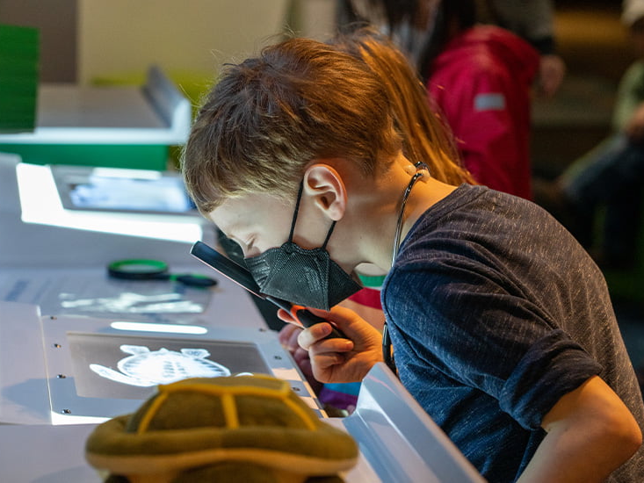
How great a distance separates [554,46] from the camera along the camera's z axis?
265 centimetres

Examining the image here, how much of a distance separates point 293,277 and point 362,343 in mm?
184

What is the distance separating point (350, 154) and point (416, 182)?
9cm

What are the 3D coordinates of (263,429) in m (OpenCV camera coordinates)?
(-0.04, 0.13, 0.59)

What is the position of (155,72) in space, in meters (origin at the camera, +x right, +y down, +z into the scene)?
(-0.54, -0.55, 2.75)

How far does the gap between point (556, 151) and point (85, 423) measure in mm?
5677

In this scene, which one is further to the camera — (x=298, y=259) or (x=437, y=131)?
(x=437, y=131)

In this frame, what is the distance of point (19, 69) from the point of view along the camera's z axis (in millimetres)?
1839

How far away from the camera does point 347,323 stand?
1227 millimetres

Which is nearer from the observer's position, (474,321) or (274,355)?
(474,321)

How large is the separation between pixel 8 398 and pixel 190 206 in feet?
2.71

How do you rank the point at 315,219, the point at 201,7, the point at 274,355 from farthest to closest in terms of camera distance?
the point at 201,7, the point at 274,355, the point at 315,219

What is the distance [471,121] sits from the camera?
6.41 feet

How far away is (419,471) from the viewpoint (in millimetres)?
714

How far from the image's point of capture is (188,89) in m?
3.46

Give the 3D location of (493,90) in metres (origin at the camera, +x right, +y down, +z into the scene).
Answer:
(0.40, -0.35, 1.96)

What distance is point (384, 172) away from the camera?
1026 mm

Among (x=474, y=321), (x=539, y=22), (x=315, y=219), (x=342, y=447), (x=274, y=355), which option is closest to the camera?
(x=342, y=447)

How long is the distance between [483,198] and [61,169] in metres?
1.23

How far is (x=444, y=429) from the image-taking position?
3.14ft

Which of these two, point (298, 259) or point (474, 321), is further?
point (298, 259)

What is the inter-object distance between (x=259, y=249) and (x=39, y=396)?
12.9 inches

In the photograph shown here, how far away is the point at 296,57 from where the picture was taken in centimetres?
105
